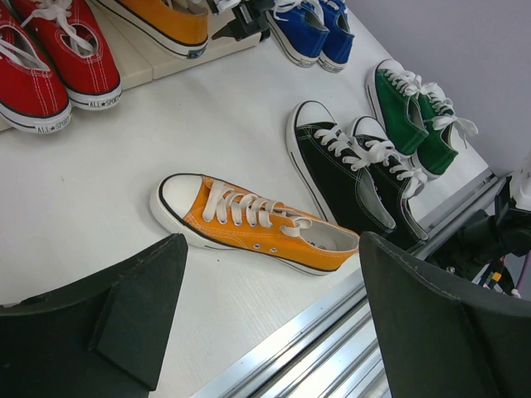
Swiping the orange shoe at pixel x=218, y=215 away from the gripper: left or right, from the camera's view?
Left.
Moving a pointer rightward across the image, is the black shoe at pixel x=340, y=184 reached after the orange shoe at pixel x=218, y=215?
Yes.
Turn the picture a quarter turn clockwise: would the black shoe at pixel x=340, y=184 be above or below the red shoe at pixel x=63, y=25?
Below.
